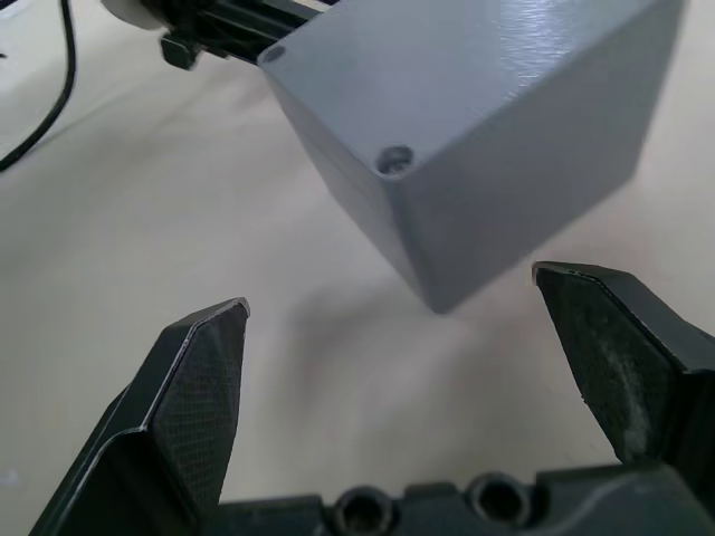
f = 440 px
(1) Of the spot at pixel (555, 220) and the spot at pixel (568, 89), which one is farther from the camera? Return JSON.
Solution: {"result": "spot at pixel (555, 220)"}
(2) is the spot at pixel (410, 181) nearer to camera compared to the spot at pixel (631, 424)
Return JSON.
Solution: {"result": false}
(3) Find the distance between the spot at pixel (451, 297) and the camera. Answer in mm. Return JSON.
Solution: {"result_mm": 131}
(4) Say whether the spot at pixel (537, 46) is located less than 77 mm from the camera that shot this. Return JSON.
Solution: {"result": false}
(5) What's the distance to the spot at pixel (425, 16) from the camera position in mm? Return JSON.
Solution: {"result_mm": 114}
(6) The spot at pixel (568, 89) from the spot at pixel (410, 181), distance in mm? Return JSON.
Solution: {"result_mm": 43}
